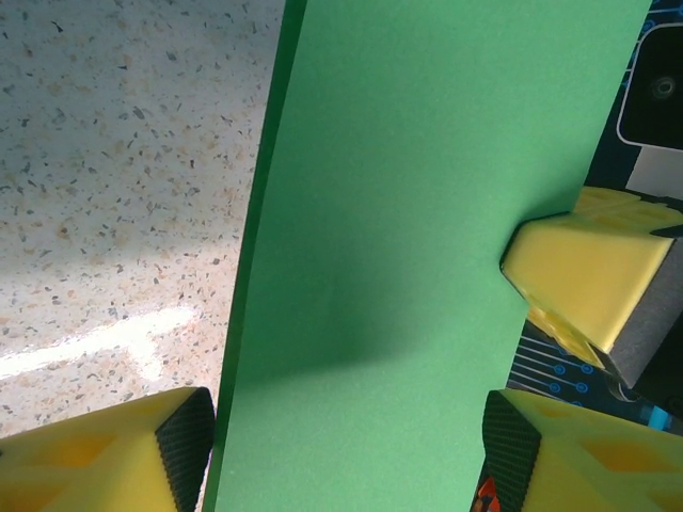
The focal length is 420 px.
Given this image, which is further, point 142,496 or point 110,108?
point 110,108

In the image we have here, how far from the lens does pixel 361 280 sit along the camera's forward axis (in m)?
0.092

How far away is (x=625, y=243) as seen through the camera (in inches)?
4.24

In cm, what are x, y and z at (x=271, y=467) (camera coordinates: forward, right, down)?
(9.5, -1.6, 4.9)

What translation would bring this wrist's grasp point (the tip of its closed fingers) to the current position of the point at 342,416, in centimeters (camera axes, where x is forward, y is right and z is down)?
(0.9, -0.1, 0.6)

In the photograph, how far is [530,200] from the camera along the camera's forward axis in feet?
0.369

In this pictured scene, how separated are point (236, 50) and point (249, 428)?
162 millimetres

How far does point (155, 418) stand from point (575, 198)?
12.3cm

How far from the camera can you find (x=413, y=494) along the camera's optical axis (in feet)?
0.425

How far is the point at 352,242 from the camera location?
0.088 m

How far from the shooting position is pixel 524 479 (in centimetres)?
7.3

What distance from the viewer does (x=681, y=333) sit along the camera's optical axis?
0.140m

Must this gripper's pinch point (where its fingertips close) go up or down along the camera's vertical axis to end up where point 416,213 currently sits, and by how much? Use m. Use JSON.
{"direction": "up", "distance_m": 0.044}

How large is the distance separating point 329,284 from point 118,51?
0.409 feet

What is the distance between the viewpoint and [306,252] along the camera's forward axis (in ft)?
0.271

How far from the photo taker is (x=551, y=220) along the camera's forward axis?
0.375ft

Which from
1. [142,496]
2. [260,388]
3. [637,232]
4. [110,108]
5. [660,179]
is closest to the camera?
[142,496]

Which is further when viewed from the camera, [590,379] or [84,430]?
[590,379]

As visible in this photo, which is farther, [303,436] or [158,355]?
[158,355]

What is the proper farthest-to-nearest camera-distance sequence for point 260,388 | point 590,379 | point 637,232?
point 590,379, point 637,232, point 260,388

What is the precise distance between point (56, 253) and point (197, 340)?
3.10 inches

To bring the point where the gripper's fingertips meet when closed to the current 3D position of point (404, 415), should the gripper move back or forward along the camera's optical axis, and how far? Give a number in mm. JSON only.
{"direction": "forward", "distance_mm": 22}

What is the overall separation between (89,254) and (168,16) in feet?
0.313

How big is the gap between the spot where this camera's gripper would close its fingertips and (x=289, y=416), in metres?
0.013

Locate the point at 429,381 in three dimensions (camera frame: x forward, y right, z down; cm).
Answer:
(11.6, 2.5, 3.5)

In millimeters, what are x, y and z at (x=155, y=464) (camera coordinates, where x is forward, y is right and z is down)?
(69, -31, 35)

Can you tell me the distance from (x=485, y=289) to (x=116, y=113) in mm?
141
